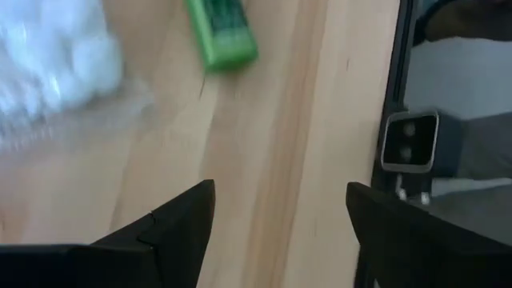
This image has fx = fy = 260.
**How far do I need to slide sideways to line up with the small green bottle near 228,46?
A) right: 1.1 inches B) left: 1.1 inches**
B

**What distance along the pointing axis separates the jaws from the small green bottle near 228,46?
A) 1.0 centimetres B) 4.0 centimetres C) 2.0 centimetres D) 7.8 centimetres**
D

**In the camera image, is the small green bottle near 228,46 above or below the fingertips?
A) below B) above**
B

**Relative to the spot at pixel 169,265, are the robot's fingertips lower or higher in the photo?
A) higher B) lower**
A

